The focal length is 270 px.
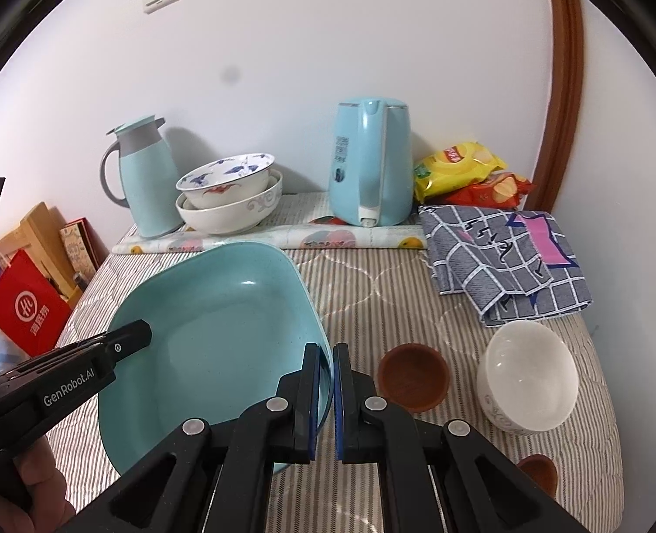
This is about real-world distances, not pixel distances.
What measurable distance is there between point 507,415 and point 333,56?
56.4 centimetres

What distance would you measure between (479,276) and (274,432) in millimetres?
285

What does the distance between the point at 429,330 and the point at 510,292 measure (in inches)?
4.28

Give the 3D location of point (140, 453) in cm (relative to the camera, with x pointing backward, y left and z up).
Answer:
(-9.9, 11.0, -10.7)

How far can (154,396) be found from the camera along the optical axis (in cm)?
13.1

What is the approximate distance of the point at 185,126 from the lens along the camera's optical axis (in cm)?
45.5

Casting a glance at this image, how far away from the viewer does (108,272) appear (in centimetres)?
41.0

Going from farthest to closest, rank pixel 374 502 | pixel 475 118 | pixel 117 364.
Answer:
pixel 475 118 > pixel 374 502 > pixel 117 364

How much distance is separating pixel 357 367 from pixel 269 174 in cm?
33.9

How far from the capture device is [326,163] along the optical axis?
52.3cm

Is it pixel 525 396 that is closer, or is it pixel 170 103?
pixel 525 396

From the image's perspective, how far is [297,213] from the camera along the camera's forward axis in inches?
19.36

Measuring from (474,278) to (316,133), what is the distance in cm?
39.0

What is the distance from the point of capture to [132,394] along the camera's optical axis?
0.122 metres

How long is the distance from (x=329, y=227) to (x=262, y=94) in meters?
0.299

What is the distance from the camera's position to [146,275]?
1.293ft

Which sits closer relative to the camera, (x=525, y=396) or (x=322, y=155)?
(x=525, y=396)

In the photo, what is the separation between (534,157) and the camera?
45.7 centimetres

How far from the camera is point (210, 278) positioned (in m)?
0.173

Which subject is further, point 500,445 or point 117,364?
point 500,445

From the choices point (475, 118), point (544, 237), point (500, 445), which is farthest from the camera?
point (475, 118)

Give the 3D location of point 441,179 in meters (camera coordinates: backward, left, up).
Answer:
(-0.421, -0.195, 0.152)

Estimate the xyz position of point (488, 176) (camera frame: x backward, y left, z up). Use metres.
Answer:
(-0.395, -0.282, 0.163)
